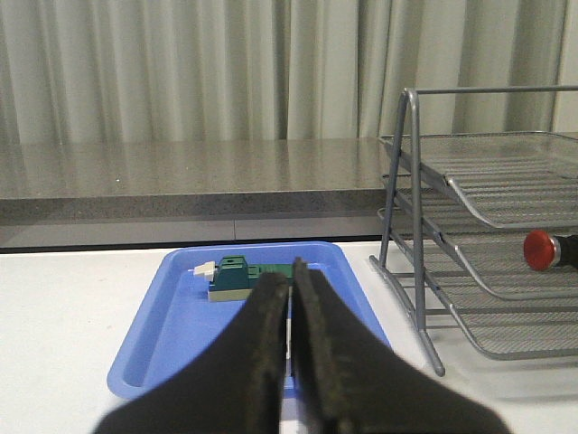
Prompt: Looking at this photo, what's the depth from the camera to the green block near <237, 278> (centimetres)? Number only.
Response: 56.7

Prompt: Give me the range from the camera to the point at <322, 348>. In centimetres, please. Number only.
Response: 7.8

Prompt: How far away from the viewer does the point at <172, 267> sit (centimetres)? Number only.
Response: 62.7

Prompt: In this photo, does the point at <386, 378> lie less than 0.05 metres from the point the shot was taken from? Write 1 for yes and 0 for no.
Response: 0

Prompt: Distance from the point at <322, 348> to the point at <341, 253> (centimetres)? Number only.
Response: 57.6

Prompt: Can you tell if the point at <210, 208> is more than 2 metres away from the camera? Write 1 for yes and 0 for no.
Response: 0

